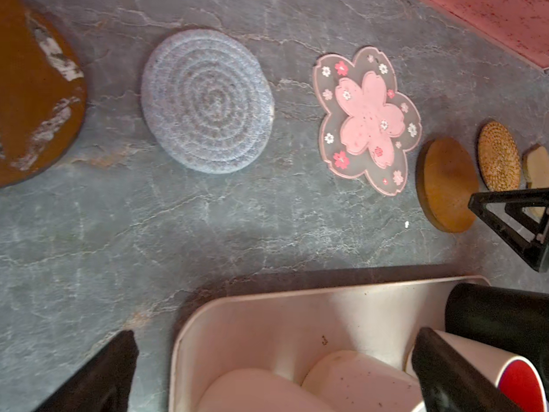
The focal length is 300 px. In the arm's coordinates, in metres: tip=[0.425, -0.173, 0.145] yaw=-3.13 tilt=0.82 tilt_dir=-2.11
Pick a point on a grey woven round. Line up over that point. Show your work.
Grey woven round: pixel (209, 106)
Spot straight below the gripper: (184, 289)
Offset right in the image ≈ 0.009 m
Offset up in the image ≈ 0.127 m
Image right, in the arm's axes = (cos(yaw), sin(yaw)) = (cos(-3.13), sin(-3.13)) = (-1.000, -0.012)
Image up, in the arm's axes = (-sin(yaw), cos(yaw)) = (0.012, -1.000)
Move = offset right · image right + offset up · image up = 0.009 · (-1.000, -0.012) + 0.127 · (0.012, -1.000) = (-0.007, -0.127) m
New position = tip + move = (0.425, -0.173) + (-0.007, -0.127) = (0.418, -0.300) m
Distance to move = √((-0.007)² + (-0.127)²) = 0.127 m
Lined up already (within 0.02 m)? 0.127 ≥ 0.02, so no
